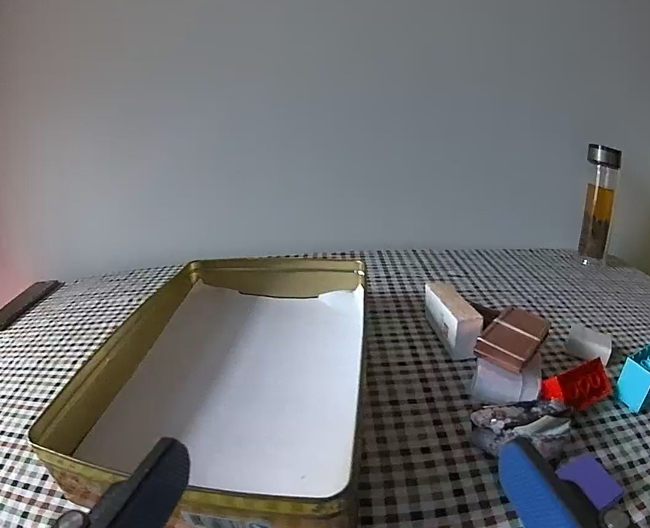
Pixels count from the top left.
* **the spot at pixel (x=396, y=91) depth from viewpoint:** 50.7 cm
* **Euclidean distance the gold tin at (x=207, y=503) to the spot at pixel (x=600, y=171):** 68.7 cm
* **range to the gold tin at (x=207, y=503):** 12.9 cm
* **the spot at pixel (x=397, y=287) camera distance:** 44.6 cm
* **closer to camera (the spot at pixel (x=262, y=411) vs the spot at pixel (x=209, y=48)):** the spot at pixel (x=262, y=411)
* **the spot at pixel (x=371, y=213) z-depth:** 57.1 cm
